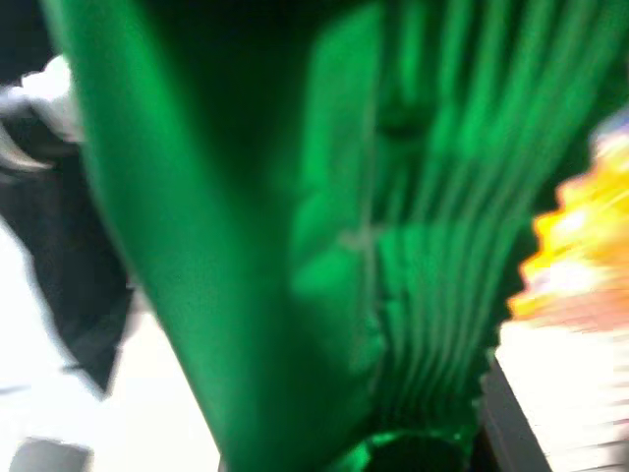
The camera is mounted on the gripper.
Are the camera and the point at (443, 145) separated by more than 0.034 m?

yep

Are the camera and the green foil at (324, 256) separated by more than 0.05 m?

yep

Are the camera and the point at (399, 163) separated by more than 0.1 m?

nope

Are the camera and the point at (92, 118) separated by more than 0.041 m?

yep

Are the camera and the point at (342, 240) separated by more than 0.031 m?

yep

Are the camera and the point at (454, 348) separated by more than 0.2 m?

nope

